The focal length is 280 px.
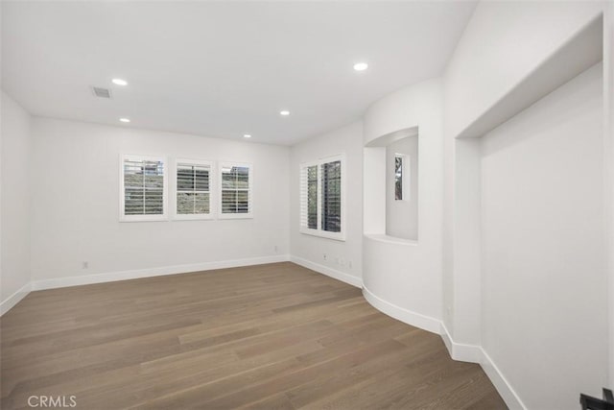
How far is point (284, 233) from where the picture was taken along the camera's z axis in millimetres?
6742

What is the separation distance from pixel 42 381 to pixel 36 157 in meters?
3.84

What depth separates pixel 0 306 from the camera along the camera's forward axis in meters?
3.41

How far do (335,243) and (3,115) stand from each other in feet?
16.3

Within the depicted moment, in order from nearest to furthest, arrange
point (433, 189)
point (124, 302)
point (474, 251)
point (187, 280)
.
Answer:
point (474, 251) → point (433, 189) → point (124, 302) → point (187, 280)

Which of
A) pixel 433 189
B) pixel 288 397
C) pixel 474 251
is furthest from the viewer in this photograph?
pixel 433 189

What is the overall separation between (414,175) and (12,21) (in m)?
4.27

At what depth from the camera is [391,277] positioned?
3443 mm

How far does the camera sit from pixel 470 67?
207 cm

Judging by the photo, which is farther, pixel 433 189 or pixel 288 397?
pixel 433 189

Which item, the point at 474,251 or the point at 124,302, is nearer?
the point at 474,251

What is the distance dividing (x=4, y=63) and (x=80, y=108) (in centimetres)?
137

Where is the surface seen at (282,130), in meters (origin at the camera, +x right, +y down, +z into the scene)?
(-0.46, -1.40, 5.24)

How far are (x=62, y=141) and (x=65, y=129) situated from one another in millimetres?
211

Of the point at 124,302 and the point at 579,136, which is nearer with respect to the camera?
the point at 579,136

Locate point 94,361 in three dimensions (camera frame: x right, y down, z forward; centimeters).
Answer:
(-184, 135, 243)

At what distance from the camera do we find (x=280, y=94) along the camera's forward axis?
352 cm

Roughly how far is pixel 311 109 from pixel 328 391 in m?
3.43

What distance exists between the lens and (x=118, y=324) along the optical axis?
3217 mm

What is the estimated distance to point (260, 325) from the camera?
125 inches

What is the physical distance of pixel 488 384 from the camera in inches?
83.4

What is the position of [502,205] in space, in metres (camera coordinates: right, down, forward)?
(1.44, 0.01, 2.08)

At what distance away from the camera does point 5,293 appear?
11.7 feet
